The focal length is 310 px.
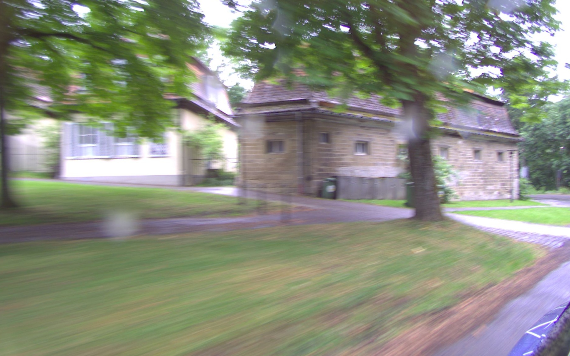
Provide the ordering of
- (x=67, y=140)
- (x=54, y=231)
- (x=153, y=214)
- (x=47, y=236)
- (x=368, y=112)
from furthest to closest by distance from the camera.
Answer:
(x=67, y=140), (x=368, y=112), (x=153, y=214), (x=54, y=231), (x=47, y=236)

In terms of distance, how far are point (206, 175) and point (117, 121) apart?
5.25 meters

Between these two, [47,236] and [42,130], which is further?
[42,130]

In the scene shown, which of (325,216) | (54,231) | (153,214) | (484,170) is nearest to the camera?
(54,231)

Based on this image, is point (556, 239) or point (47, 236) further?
point (556, 239)

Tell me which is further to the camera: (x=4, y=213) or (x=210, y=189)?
(x=210, y=189)

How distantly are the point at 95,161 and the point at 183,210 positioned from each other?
1116 centimetres

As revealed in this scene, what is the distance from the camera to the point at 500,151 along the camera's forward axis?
23.6m

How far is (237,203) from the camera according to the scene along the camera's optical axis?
34.7 feet

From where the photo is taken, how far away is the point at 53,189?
1100cm

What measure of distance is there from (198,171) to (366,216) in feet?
36.9

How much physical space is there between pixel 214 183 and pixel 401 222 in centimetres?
1142

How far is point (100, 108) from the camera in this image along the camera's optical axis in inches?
475

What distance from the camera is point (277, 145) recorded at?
15.0m

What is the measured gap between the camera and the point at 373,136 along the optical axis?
16.3 metres

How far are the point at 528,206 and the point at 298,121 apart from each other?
13.1 metres

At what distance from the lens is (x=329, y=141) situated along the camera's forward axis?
49.1ft

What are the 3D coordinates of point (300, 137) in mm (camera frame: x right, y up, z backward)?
(725, 1770, -14319)

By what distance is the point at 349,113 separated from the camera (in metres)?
15.1

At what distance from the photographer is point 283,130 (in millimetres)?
14713

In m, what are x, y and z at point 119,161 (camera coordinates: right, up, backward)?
(-8.88, 0.83, -16.76)

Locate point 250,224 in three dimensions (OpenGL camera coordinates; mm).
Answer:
(-812, -1075, -7486)

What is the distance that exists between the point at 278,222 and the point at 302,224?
2.60 ft
